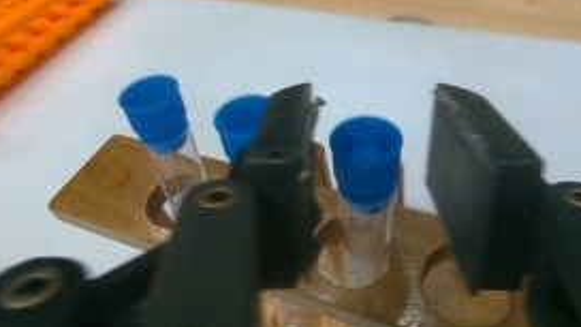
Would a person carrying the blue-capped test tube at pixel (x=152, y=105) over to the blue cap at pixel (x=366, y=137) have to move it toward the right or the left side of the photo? Right.
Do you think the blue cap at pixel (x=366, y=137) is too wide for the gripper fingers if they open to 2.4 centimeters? No.
